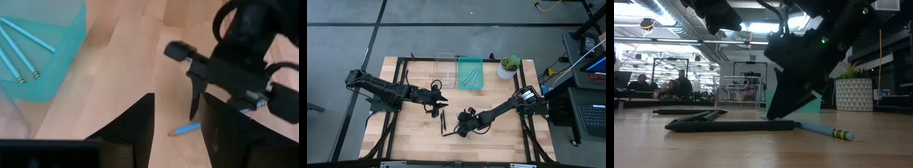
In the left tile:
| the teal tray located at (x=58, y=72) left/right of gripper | left |
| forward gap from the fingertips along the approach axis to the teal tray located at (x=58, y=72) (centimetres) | 18.6 |
